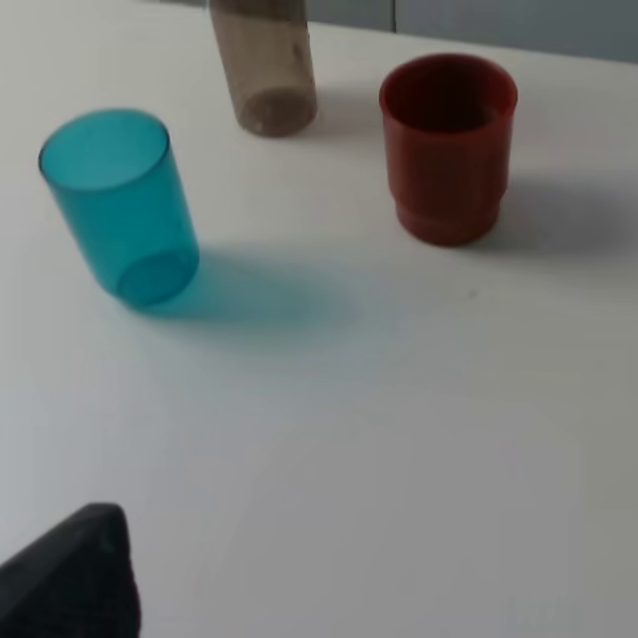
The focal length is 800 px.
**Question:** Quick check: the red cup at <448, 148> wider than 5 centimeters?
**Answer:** Yes.

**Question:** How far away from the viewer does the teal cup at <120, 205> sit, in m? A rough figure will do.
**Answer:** From the viewpoint of this photo, the teal cup at <120, 205> is 0.43 meters away.

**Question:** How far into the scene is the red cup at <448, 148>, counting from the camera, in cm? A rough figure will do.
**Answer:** The red cup at <448, 148> appears at a camera distance of 45 centimeters.

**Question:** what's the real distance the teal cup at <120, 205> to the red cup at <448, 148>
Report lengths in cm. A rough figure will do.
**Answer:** The teal cup at <120, 205> and the red cup at <448, 148> sit about 18 centimeters from each other.

